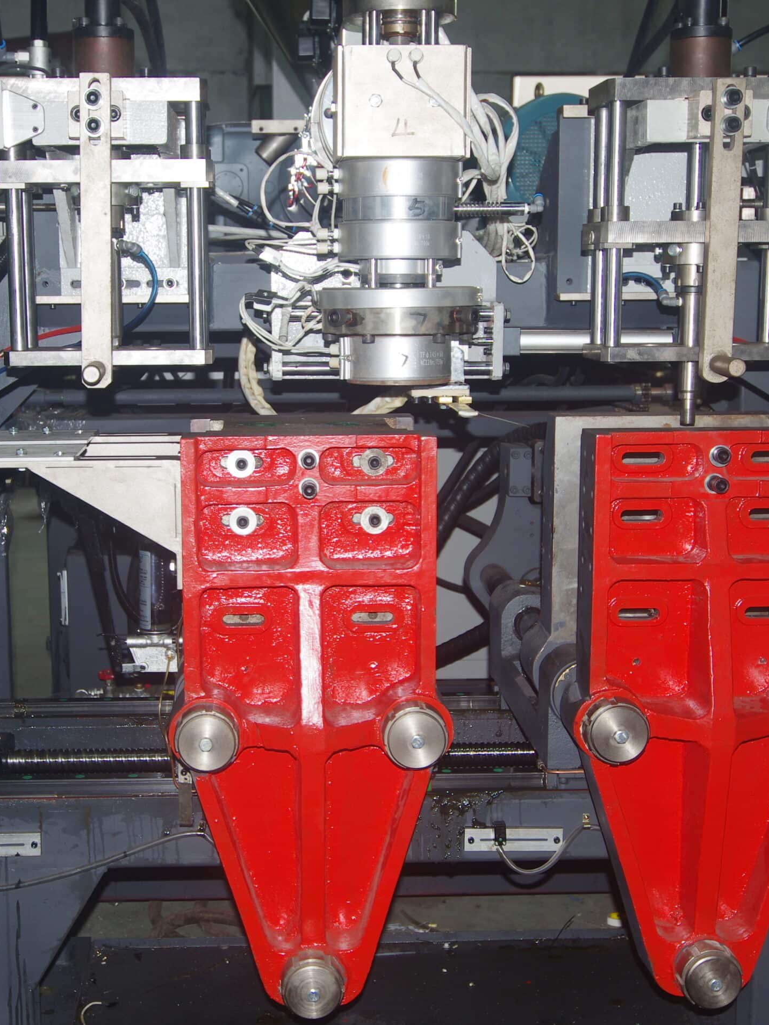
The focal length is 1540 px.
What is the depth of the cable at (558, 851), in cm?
234.9
